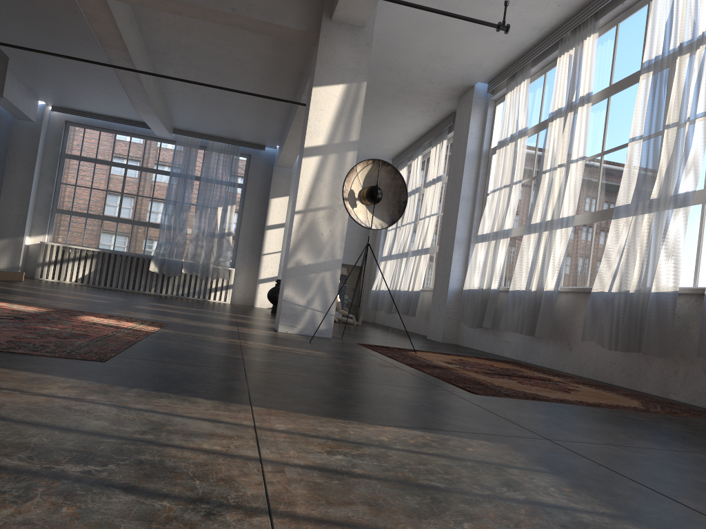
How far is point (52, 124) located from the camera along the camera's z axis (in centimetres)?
1419

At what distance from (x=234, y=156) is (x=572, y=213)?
10.4 metres

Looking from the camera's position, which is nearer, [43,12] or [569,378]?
[569,378]

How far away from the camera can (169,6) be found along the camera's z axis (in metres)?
6.67

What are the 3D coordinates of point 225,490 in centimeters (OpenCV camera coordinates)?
(-31, 43, 124)

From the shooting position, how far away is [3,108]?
13.9 metres

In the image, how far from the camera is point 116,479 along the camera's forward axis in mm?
1224

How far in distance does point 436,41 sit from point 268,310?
297 inches

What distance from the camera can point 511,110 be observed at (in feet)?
27.9

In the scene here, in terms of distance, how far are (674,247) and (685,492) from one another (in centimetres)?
336

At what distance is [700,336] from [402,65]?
6.21 m

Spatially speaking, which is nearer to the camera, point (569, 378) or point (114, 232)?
point (569, 378)

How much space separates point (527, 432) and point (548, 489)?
81 centimetres

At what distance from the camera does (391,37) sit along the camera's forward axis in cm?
809

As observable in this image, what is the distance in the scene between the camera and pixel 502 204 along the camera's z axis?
8.18 metres

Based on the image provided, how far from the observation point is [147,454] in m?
1.42

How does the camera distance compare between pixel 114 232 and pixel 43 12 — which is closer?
pixel 43 12

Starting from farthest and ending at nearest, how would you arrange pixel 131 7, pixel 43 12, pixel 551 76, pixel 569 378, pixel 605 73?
1. pixel 43 12
2. pixel 131 7
3. pixel 551 76
4. pixel 605 73
5. pixel 569 378

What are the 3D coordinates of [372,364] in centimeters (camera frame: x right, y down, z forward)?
(-4, 61, 435)

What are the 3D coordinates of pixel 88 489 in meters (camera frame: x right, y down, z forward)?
(-0.54, 0.40, 1.15)

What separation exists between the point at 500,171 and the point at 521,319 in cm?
260

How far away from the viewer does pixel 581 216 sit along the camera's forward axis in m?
6.53

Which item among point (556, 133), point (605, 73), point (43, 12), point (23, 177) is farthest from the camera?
point (23, 177)
